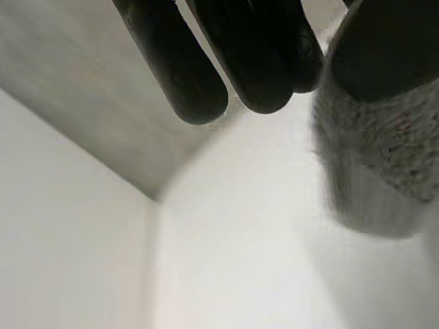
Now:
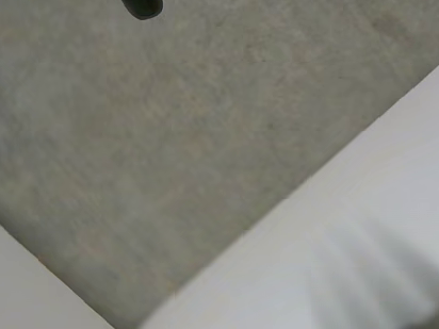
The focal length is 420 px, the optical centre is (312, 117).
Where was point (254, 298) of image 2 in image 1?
[264, 156]
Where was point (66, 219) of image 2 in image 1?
[91, 108]
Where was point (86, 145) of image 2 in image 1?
[101, 42]
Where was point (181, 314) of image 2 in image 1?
[201, 178]
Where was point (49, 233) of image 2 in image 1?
[78, 120]
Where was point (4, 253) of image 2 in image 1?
[47, 136]
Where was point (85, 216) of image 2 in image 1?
[108, 105]
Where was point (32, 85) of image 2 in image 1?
out of view
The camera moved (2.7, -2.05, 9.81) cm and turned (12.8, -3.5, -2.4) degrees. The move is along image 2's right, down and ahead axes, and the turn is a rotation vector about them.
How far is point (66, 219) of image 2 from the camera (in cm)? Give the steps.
In image 1: (91, 108)
Lens distortion: small
Corrected for the turn = (91, 108) rotated by (-12.8, 3.5, 2.4) degrees = (118, 193)
Shift in x = 118 - 66 = 52 px
Pixels from centre = 118 - 312 = -194 px
Depth = (focal length * move right - pixels from centre * move ahead) / shift = (420 * 2.7 - (-194) * 9.81) / 52 = (1134 - (-1903.14)) / 52 = 3037.14 / 52 = 58.4 cm
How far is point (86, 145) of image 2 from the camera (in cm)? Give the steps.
In image 1: (101, 42)
Lens distortion: small
Corrected for the turn = (101, 42) rotated by (-12.8, 3.5, 2.4) degrees = (137, 130)
Shift in x = 137 - 86 = 51 px
Pixels from centre = 137 - 312 = -175 px
Depth = (focal length * move right - pixels from centre * move ahead) / shift = (420 * 2.7 - (-175) * 9.81) / 51 = (1134 - (-1716.75)) / 51 = 2850.75 / 51 = 55.9 cm
